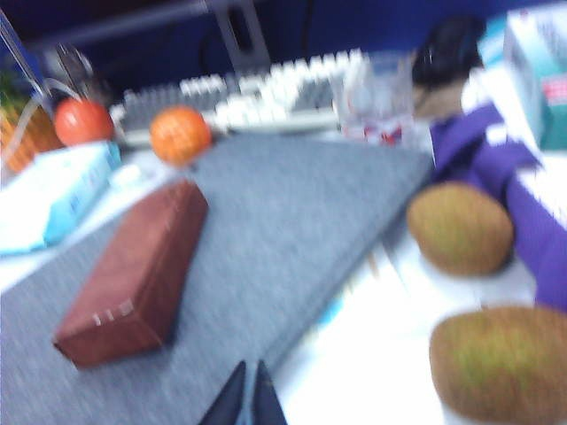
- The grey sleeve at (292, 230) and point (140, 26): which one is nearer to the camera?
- The grey sleeve at (292, 230)
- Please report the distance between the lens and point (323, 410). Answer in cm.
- 22.6 cm
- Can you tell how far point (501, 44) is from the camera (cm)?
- 43.7 cm
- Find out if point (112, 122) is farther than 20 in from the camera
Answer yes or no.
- Yes
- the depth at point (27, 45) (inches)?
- 23.7 in
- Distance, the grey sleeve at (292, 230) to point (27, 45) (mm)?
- 558 mm
